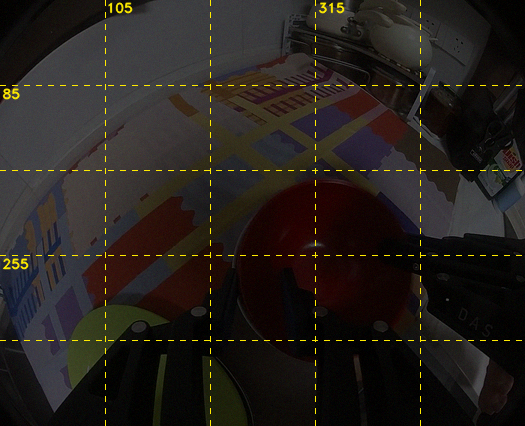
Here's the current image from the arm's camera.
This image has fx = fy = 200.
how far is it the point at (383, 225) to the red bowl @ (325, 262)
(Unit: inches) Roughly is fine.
2 inches
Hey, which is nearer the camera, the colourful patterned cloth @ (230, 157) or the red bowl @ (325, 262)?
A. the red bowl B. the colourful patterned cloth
A. the red bowl
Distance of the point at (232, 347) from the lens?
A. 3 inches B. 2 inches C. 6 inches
C. 6 inches
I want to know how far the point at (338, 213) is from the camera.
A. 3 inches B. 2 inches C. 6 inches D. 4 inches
C. 6 inches
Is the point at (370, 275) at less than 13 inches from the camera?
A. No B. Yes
B. Yes
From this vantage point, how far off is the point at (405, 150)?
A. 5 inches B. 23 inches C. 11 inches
C. 11 inches
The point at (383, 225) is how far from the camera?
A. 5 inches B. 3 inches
A. 5 inches
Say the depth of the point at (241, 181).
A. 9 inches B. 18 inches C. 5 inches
A. 9 inches
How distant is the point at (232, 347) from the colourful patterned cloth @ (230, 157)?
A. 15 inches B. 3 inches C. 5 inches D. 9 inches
D. 9 inches
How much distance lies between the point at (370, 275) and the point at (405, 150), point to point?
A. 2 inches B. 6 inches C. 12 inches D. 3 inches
C. 12 inches
